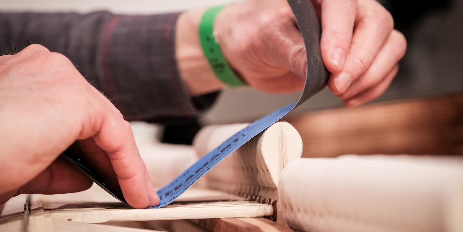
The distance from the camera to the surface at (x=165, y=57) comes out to 0.502 m.
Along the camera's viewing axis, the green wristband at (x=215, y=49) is 0.477 m out.
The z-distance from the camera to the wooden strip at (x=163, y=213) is 0.259 m.
